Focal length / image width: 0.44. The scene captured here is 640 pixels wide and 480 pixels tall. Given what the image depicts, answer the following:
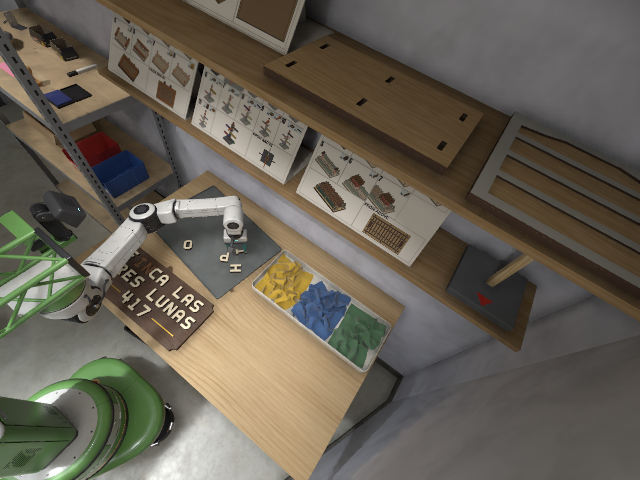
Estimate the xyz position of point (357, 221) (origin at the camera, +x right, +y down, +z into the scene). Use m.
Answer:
(0.113, -0.056, 0.894)

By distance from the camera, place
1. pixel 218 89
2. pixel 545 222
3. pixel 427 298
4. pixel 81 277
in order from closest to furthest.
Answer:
pixel 545 222
pixel 81 277
pixel 218 89
pixel 427 298

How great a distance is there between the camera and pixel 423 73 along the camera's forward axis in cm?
71.1

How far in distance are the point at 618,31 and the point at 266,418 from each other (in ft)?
4.387

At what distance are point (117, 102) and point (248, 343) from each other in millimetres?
1210

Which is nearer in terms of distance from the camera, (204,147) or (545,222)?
(545,222)

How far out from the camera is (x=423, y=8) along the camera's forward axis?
0.630m

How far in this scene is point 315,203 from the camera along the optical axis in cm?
93.6

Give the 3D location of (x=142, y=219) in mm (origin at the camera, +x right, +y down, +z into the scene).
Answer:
(-654, -76, 1094)

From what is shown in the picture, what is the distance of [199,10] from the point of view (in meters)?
0.707

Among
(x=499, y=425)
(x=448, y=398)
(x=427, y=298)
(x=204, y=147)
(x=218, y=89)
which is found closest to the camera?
(x=499, y=425)

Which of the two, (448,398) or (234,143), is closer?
(234,143)

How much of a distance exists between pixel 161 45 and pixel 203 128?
12.07 inches

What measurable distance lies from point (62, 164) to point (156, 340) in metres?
1.353

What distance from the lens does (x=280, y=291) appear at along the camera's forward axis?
1.295 m

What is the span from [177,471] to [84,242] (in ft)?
5.424

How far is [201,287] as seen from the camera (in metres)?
1.295

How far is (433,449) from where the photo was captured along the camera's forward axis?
2.469ft

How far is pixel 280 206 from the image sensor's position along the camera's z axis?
4.833 ft

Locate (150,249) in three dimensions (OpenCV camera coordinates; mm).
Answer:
(-773, 43, 1355)

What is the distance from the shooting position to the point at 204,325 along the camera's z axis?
47.66 inches

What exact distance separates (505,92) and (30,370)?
8.338ft

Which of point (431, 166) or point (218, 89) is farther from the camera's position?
point (218, 89)
